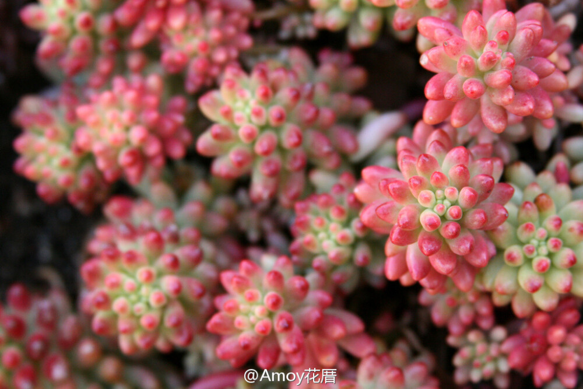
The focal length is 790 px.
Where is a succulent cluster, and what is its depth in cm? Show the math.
Location: (274, 129)
Endpoints: (201, 135), (355, 136)
Apparent size = √((355 - 201)² + (136 - 135)²) = 154 px
True size ≈ 4.7 cm
Depth = focal length · true size / apparent size = 790 · 4.7 / 154 = 24.1 cm
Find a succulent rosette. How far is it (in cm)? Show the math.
Location: (436, 209)
Endpoints: (430, 288), (441, 130)
Apparent size = √((441 - 430)² + (288 - 130)²) = 158 px
True size ≈ 4.1 cm
Depth = focal length · true size / apparent size = 790 · 4.1 / 158 = 20.5 cm
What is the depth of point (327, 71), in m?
0.255
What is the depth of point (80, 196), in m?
0.271
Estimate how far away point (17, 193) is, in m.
0.306
